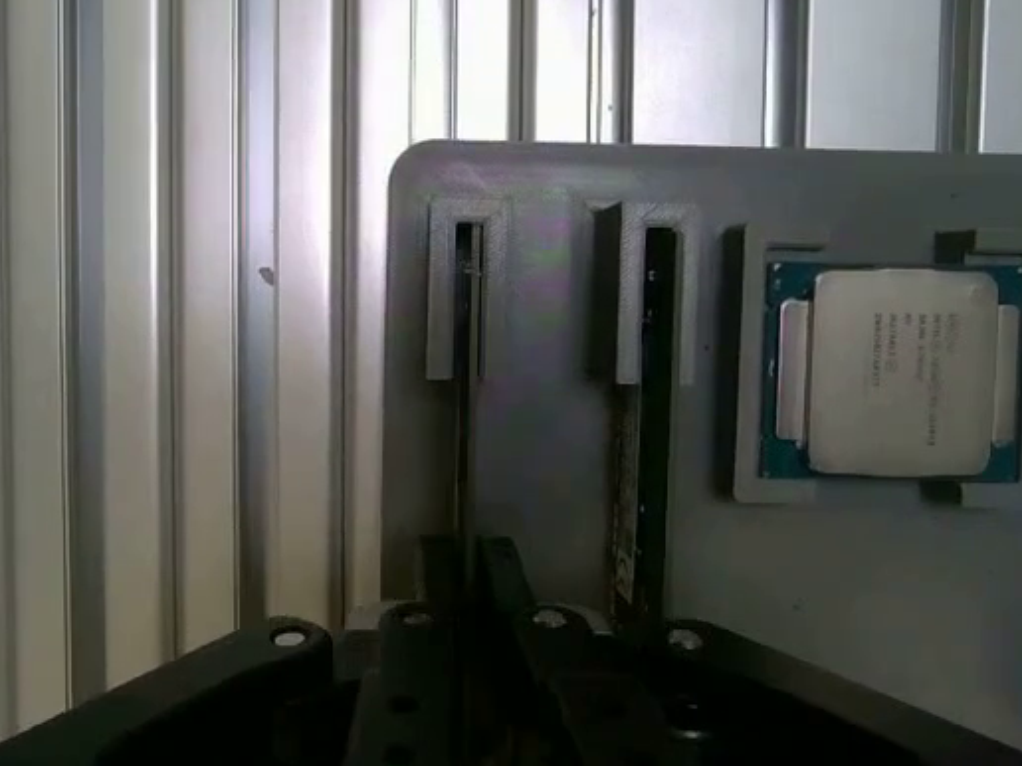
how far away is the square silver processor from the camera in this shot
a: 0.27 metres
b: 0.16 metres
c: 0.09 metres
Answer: b
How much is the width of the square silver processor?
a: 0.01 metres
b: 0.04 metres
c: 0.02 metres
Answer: b
